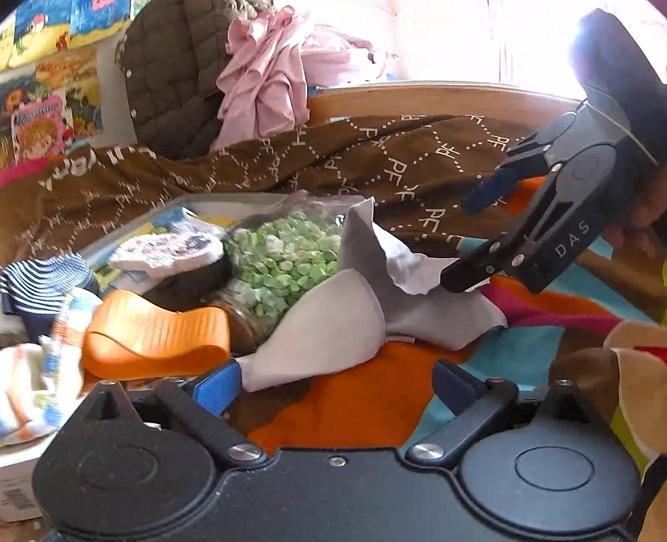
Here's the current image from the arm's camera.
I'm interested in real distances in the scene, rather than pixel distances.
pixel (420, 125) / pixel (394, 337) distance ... 0.341 metres
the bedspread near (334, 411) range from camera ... 0.172 metres
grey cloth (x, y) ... (325, 334)
